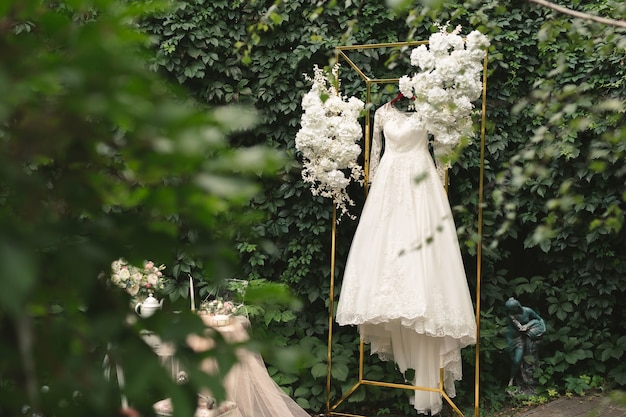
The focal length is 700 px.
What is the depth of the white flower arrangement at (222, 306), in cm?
329.1
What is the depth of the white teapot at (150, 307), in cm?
299.7
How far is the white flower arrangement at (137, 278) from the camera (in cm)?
299.3
